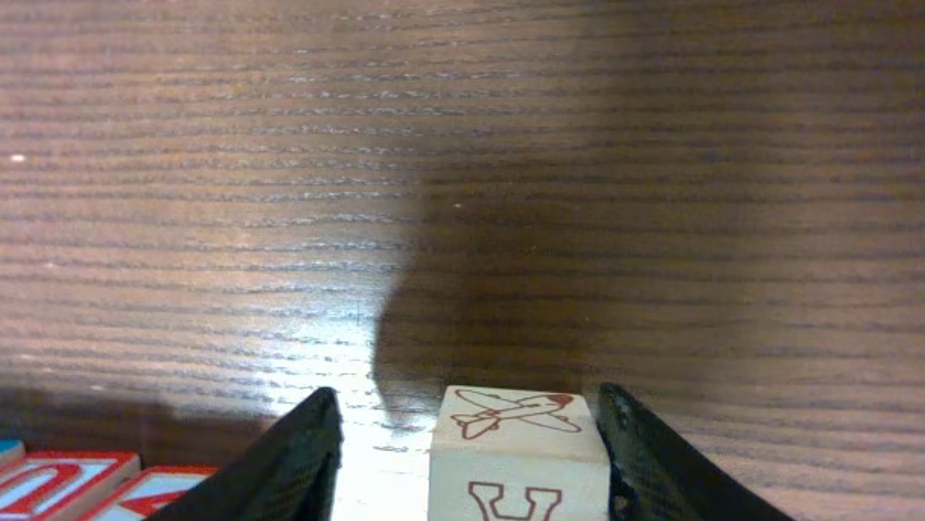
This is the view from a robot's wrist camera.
Q1. After rotating the photo 90 degrees clockwise, is the airplane block seen at x=162, y=483 lower or higher than the airplane drawing seen at x=533, y=410? Answer in JSON.
A1. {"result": "higher"}

Q2. Would a right-to-left scan of this photo reach the airplane drawing seen at x=533, y=410 before the airplane block seen at x=162, y=483? Answer in JSON.
A2. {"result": "yes"}

